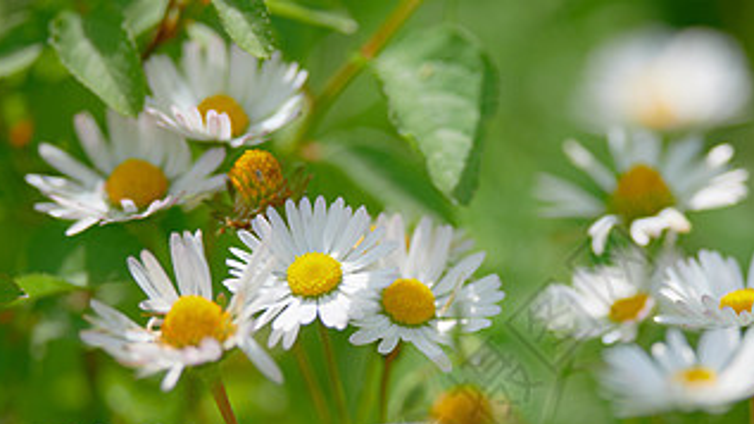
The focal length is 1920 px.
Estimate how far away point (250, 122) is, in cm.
23.5
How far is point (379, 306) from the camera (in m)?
0.216
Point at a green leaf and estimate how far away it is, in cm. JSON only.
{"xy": [441, 101], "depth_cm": 23.5}
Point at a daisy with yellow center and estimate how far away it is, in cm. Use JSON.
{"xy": [643, 186], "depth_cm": 24.9}
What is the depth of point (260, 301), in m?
0.206
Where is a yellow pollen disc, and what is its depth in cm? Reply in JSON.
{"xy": [196, 322], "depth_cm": 20.5}
